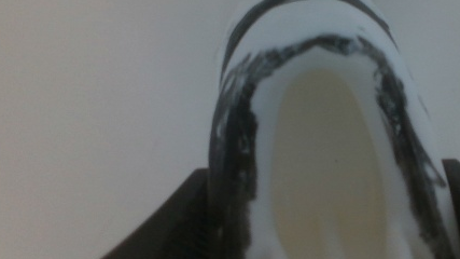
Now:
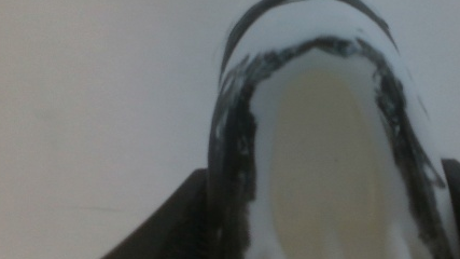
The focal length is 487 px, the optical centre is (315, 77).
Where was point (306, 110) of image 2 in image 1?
moved
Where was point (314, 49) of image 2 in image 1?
moved
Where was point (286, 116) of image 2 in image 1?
moved
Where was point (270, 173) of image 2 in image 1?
moved
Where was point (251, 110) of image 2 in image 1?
moved
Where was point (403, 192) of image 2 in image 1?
on the gripper
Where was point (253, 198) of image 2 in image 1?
moved
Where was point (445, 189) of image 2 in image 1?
on the gripper
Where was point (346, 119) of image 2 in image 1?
moved
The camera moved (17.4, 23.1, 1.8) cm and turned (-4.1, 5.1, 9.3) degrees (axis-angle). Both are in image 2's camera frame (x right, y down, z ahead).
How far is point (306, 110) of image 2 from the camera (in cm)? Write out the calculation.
Same point in image 1: it moved, so can't triangulate
Estimated depth ≈ 10.2 cm
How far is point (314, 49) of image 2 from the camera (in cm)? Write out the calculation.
Same point in image 1: it moved, so can't triangulate
Estimated depth ≈ 10.4 cm
